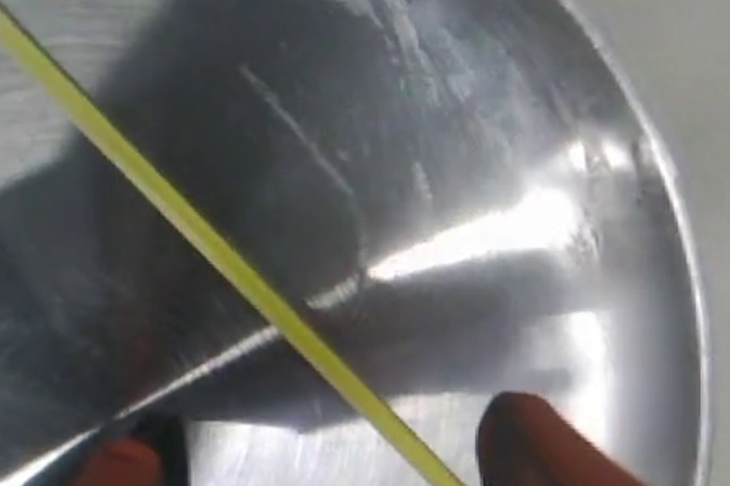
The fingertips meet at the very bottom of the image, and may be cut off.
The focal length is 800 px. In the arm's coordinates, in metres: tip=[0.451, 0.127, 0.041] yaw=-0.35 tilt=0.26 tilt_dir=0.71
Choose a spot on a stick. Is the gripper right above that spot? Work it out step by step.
Stick: at (224, 263)
Spot straight below the gripper: (303, 368)
Error right in the picture ~ -0.017 m
Error up in the picture ~ 0.024 m
Picture right, in the arm's axes = (cos(yaw), sin(yaw)) = (cos(-0.35), sin(-0.35)) = (0.939, -0.343)
Picture up, in the arm's axes = (-sin(yaw), cos(yaw)) = (0.343, 0.939)
Move = error right * picture right + error up * picture up = -0.017 * (0.939, -0.343) + 0.024 * (0.343, 0.939) = (-0.008, 0.028) m
Goal = tip + move = (0.451, 0.127) + (-0.008, 0.028) = (0.443, 0.155) m
Distance to move = sqrt((-0.008)**2 + 0.028**2) = 0.029 m
Lined up (within 0.02 m)? 0.029 >= 0.02, so no
